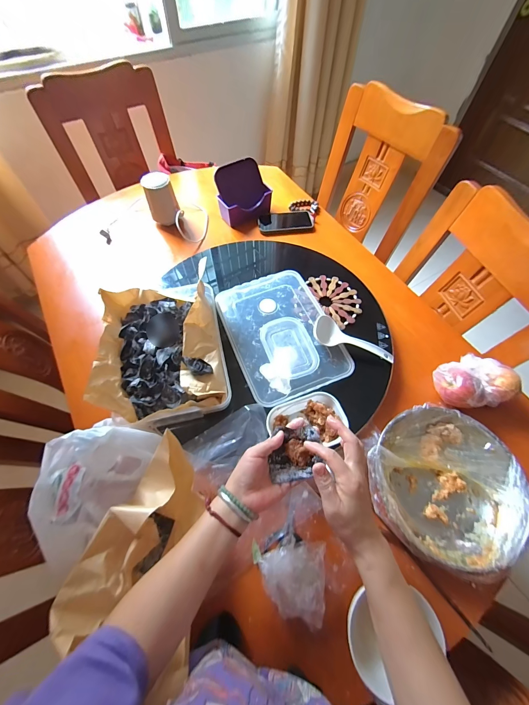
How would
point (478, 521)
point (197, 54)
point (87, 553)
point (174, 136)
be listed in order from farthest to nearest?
point (174, 136) > point (197, 54) > point (478, 521) > point (87, 553)

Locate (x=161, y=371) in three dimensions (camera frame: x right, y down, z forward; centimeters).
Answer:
(-21.8, 4.0, 59.1)

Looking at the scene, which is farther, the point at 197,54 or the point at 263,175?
the point at 197,54

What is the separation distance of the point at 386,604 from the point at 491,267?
0.711 meters

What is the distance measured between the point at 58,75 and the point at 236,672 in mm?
1719

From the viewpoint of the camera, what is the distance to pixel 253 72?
5.568ft

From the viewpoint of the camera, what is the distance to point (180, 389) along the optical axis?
56.2cm

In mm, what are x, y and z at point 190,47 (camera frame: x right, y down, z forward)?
(-395, -1619, 1488)

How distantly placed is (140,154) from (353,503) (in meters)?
1.637

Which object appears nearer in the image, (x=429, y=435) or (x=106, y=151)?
(x=429, y=435)

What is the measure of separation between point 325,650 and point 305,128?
248.3 centimetres

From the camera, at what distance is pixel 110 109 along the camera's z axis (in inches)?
46.36

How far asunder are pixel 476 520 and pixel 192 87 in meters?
2.311

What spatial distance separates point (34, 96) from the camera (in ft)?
3.480

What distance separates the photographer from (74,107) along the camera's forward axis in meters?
1.130

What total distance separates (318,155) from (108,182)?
5.084ft

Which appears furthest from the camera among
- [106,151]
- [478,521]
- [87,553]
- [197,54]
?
[197,54]

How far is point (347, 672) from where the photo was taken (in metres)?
0.422

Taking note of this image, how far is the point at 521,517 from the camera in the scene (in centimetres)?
47.3

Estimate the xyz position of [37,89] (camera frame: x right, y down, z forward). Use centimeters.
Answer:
(-84.3, -97.3, 103.9)

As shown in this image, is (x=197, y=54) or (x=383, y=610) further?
(x=197, y=54)

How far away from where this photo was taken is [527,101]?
70.48 inches

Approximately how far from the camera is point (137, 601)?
321 mm
